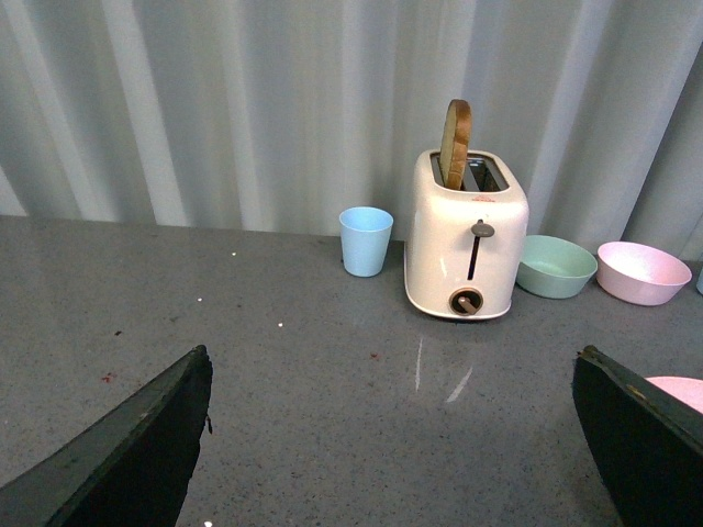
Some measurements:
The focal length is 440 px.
relative to the pink speckled plate seen at (684, 389), is the toaster left or right in the picture?
Left
Is a gripper opening of 0.06 m too small to fit around the toaster? True or false?
True
Which vertical direction in the frame gets the pink speckled plate seen at (684, 389) over to the toaster?
Up
